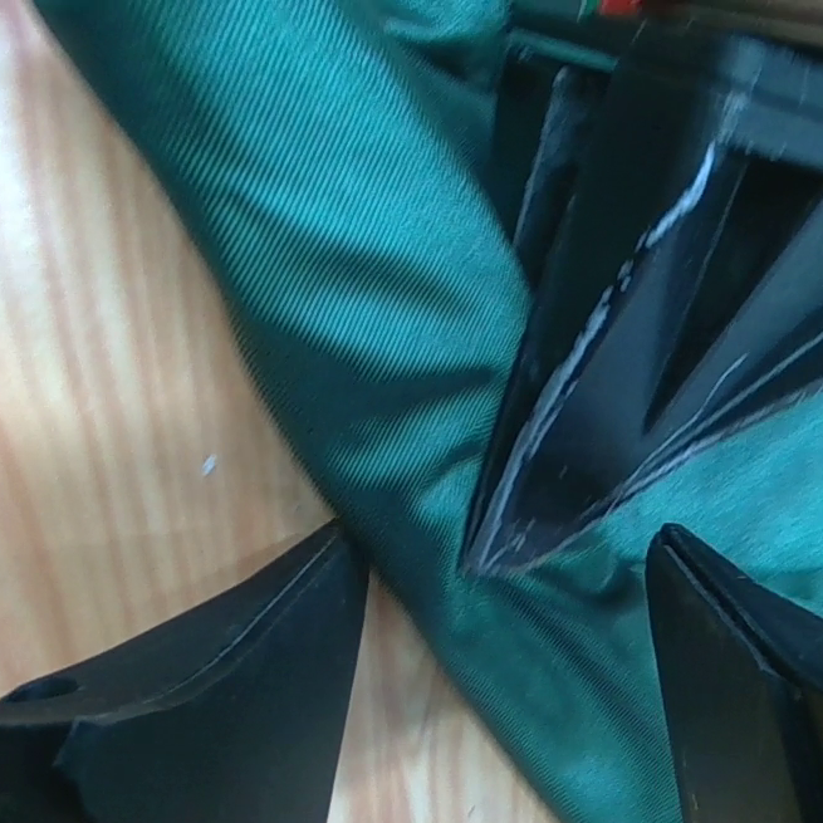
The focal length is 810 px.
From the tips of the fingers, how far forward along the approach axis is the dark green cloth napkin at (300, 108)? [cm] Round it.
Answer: around 3 centimeters
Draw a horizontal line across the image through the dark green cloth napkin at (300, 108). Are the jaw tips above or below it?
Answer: below
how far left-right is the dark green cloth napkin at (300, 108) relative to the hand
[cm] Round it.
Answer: 3 centimeters left
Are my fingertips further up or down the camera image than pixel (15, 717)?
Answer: up
